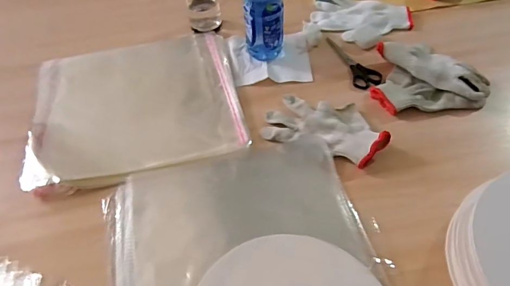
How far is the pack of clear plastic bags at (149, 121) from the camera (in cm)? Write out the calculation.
Endpoints: (19, 175), (248, 133)
Actual size: about 40.6 cm
Apparent size = sqrt((248 - 19)^2 + (175 - 133)^2) = 233 px
Focal length: about 380 px
Distance = focal length * actual size / apparent size = 380 * 40.6 / 233 = 66.2 cm
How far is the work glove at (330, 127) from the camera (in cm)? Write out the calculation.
Endpoints: (268, 111), (385, 147)
Actual size: about 19.2 cm
Apparent size = sqrt((385 - 268)^2 + (147 - 111)^2) = 122 px
Distance = focal length * actual size / apparent size = 380 * 19.2 / 122 = 59.8 cm
